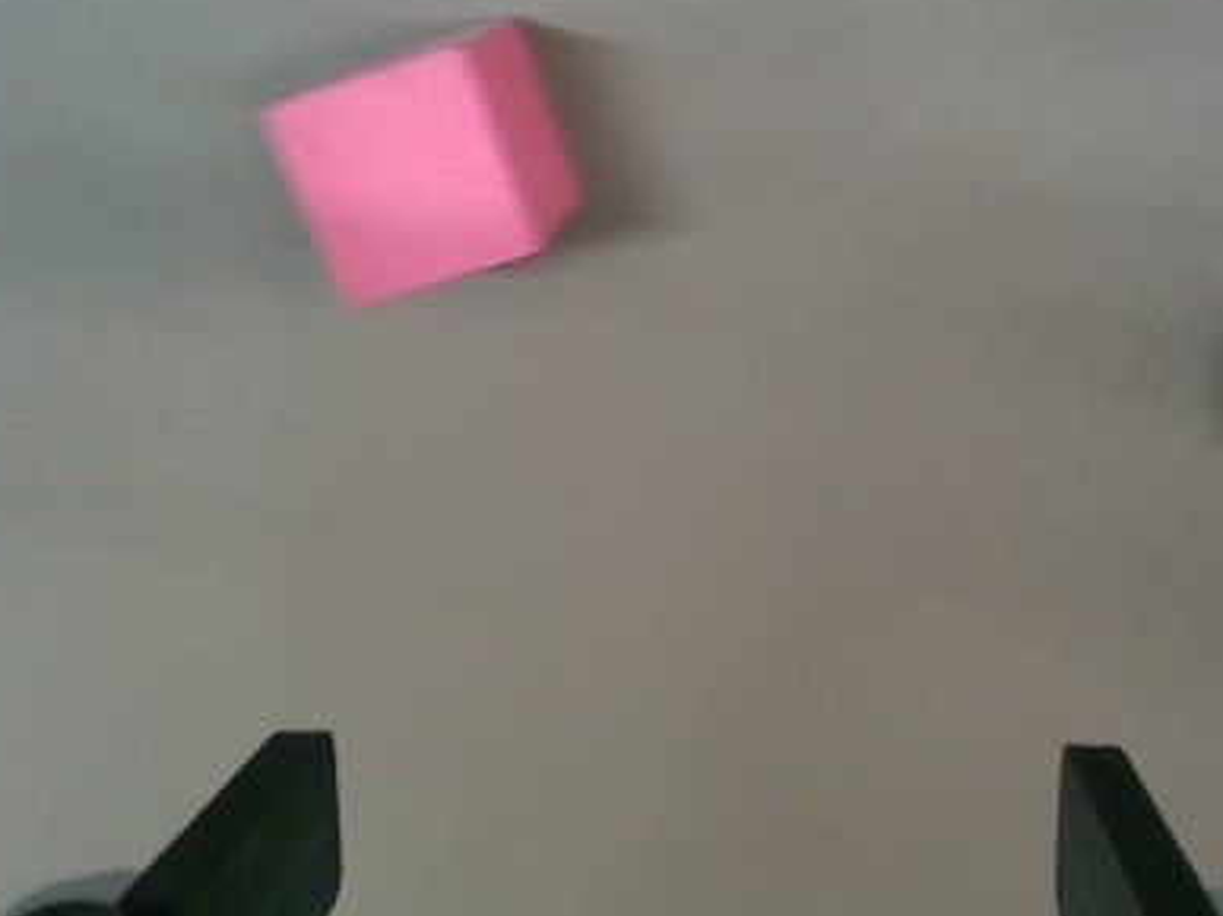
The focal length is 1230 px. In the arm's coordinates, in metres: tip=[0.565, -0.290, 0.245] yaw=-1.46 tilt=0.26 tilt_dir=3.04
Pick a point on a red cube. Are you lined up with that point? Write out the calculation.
Red cube: at (422, 156)
Where the gripper would land: (788, 276)
Gap right in the image ≈ -0.094 m
Gap up in the image ≈ 0.052 m
Image right, in the arm's axes = (cos(yaw), sin(yaw)) = (cos(-1.46), sin(-1.46)) = (0.111, -0.994)
Image up, in the arm's axes = (-sin(yaw), cos(yaw)) = (0.994, 0.111)
Move = gap right × image right + gap up × image up = -0.094 × (0.111, -0.994) + 0.052 × (0.994, 0.111) = (0.041, 0.099) m
Target = tip + move = (0.565, -0.290) + (0.041, 0.099) = (0.606, -0.191) m
Distance to move = √(0.041² + 0.099²) = 0.107 m
Lined up (within 0.02 m)? 0.107 ≥ 0.02, so no
